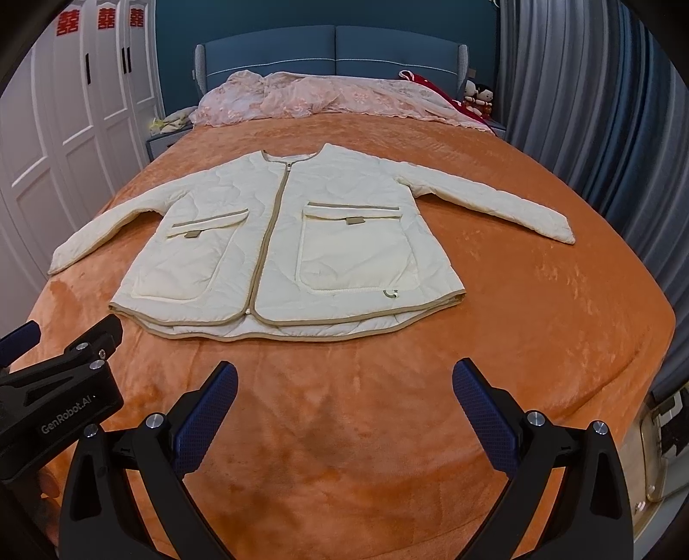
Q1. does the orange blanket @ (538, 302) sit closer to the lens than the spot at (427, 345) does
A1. no

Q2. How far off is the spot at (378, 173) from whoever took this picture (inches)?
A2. 20.6

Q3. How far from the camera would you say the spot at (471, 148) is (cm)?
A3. 84.8

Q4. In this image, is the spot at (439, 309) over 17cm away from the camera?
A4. yes

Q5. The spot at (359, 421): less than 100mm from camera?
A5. no

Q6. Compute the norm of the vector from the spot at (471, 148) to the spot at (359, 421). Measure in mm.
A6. 1031

